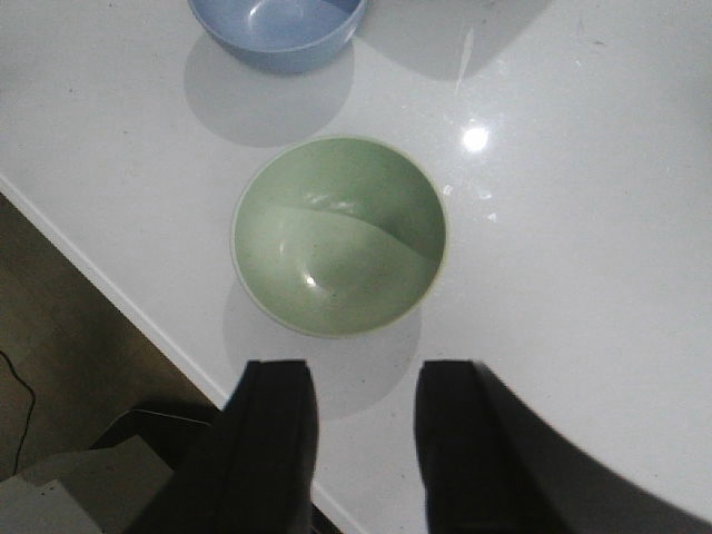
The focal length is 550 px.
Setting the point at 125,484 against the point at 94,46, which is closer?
the point at 94,46

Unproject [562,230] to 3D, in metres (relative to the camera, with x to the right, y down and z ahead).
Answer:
(0.150, -0.017, 0.394)

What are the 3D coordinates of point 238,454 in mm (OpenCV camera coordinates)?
(-17, 31, 84)

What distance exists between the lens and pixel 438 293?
0.381 metres

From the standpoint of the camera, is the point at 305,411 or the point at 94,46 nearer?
the point at 305,411

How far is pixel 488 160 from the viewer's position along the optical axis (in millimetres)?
413

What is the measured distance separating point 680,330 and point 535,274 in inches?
3.91

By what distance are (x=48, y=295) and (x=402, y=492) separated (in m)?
1.114

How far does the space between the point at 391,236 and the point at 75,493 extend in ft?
1.980

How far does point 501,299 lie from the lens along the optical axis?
0.379 m

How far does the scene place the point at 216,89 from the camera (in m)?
0.440

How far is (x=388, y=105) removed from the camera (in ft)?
1.414

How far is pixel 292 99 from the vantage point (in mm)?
436

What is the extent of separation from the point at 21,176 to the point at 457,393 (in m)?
0.432

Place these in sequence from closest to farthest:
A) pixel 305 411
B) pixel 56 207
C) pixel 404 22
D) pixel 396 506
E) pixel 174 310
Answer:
pixel 305 411
pixel 396 506
pixel 174 310
pixel 56 207
pixel 404 22

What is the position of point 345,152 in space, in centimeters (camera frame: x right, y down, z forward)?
(-0.5, -6.6, 35.8)

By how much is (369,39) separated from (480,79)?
96mm

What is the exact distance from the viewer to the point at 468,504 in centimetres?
7.5

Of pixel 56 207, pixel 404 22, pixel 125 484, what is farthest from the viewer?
pixel 125 484

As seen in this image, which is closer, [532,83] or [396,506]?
[396,506]

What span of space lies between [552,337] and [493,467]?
1.020ft

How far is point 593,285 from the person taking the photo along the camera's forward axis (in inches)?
14.99

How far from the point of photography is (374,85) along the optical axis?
43.7 cm
